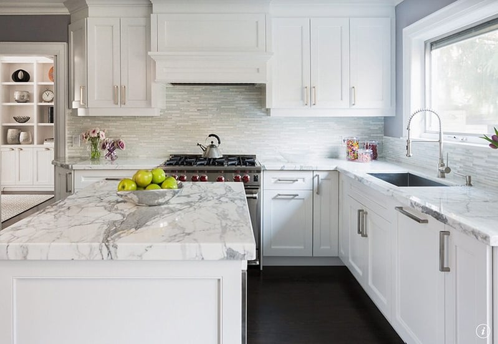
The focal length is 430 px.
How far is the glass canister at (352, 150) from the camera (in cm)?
418.8
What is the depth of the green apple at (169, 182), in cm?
183.8
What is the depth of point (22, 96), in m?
7.848
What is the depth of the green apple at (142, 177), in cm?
179.9
